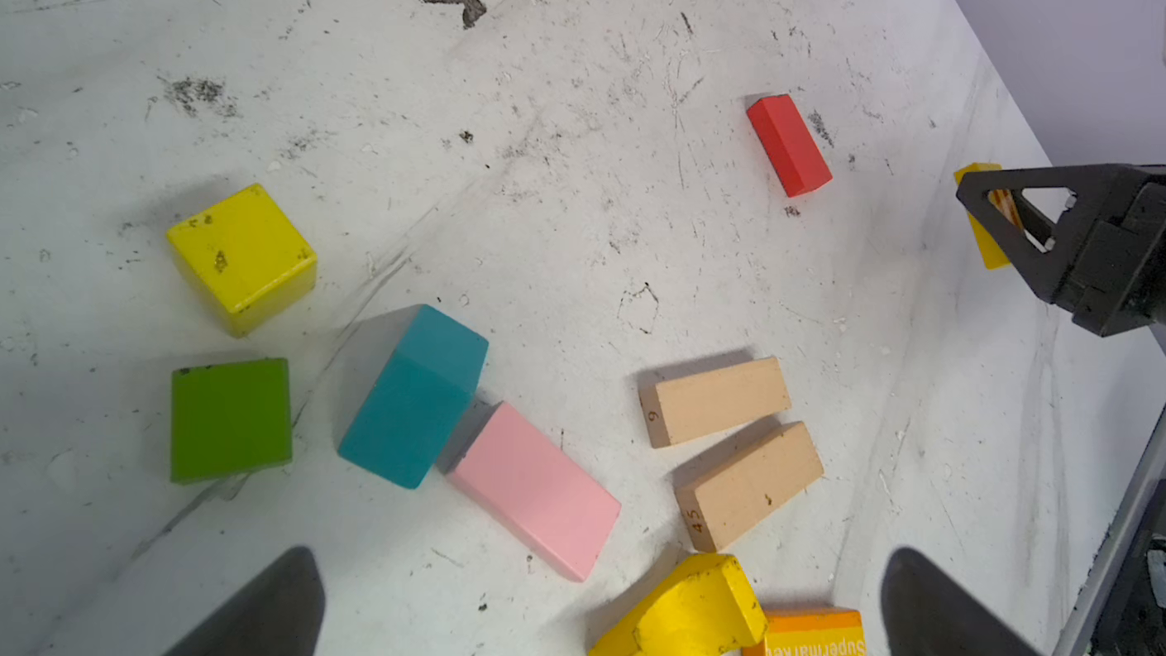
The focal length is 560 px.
Someone ordered these by distance from the lens, farthest first: the teal block at (426, 386), then the red block at (773, 114). Is that correct or wrong?
Wrong
Is the list [the pink block at (514, 472), the green block at (227, 400)] already sorted by image x from largest to smallest, with x growing rightward?
Yes
Sweeping your eyes across the image from right to left, which do you reach first, the teal block at (426, 386) or the red block at (773, 114)?
The red block
If the true camera distance of the red block at (773, 114) were mistakenly recorded as the distance of the teal block at (426, 386), would the recorded value for the teal block at (426, 386) be too high or too low?
Too high
Should I tell a person facing the camera to turn to their right from the pink block at (514, 472) to find the green block at (227, 400)?
Yes
Would the cube at (244, 256) be in the half of this photo touching the neighbouring image if the neighbour went on the right?
No
